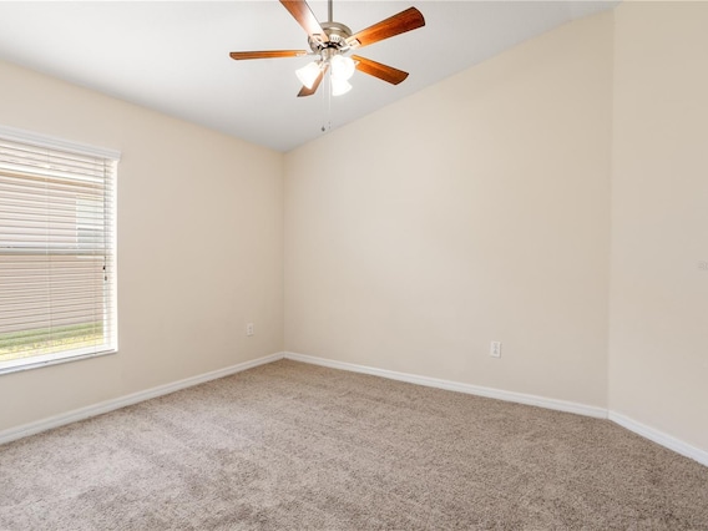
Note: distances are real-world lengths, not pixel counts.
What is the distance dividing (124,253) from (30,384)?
1036 millimetres

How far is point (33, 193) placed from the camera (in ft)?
8.13

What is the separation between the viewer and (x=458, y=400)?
10.2 feet

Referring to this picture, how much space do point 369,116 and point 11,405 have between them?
3564 millimetres

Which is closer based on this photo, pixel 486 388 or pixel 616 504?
pixel 616 504

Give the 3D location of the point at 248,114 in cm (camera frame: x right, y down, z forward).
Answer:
(-93, -134, 338)

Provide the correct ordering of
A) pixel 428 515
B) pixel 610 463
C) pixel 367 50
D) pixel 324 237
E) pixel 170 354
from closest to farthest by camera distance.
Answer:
pixel 428 515 → pixel 610 463 → pixel 367 50 → pixel 170 354 → pixel 324 237

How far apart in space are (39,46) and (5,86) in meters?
0.37

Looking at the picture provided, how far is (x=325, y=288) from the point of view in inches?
162

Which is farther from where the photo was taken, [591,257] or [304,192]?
[304,192]

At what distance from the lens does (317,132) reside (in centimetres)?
399

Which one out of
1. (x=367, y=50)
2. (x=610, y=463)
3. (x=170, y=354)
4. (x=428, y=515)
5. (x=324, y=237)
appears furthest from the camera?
(x=324, y=237)

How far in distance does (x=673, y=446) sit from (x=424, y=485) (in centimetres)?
154

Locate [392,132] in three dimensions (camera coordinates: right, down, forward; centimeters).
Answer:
(35, -125, 365)

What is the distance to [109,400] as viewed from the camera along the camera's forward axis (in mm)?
2845

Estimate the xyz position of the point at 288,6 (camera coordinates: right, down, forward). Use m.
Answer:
(-0.27, -1.06, 1.57)

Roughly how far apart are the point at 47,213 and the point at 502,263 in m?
3.31

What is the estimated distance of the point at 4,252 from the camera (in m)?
2.34

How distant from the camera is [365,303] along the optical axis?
3844 mm

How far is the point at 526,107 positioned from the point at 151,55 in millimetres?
2674

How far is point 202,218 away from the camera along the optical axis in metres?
3.51

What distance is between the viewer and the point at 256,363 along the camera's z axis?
4.09 metres
